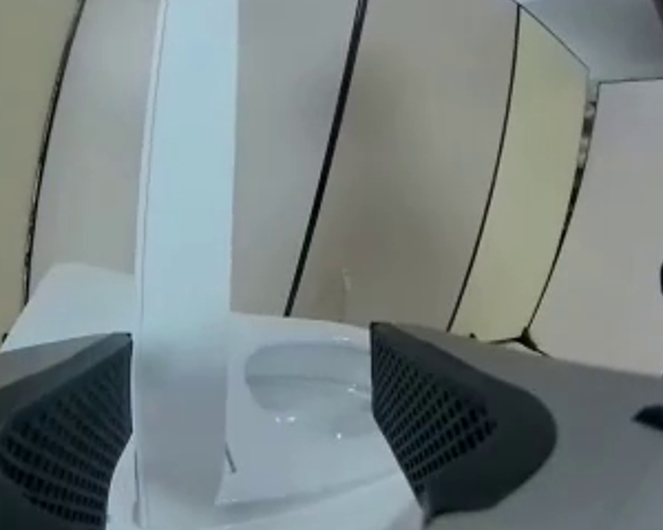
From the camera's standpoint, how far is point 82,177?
2.414 ft

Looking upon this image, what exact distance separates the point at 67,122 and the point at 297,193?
0.735 metres

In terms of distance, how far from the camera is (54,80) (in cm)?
57.7

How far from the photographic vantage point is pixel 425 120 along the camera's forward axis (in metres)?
1.216

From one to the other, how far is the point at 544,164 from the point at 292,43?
1.558m

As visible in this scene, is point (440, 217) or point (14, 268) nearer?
point (14, 268)

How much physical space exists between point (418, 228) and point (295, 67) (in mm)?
801

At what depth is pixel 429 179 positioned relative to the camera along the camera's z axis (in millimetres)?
1322

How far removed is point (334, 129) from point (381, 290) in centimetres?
67.0

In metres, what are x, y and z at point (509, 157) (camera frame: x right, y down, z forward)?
(0.884, -0.472, 1.536)

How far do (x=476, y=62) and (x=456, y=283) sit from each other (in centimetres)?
99.4

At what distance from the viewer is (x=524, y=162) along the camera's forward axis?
1611 mm

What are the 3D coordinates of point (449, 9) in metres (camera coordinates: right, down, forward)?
(0.540, -0.987, 1.104)

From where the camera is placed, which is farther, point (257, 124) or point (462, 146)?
point (462, 146)

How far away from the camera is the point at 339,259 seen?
1.241 meters

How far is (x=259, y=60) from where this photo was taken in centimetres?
84.8

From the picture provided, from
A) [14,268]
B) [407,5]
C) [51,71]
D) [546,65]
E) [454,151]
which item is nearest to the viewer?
[51,71]

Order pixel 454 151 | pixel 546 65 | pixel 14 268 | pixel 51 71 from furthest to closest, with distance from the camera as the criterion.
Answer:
pixel 546 65 > pixel 454 151 > pixel 14 268 > pixel 51 71

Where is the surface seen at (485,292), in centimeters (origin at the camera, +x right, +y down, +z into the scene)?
(79.3, 16.4, 176.8)

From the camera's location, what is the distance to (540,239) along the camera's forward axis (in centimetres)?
190.8

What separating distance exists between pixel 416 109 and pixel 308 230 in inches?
24.34

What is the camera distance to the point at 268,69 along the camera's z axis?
871mm
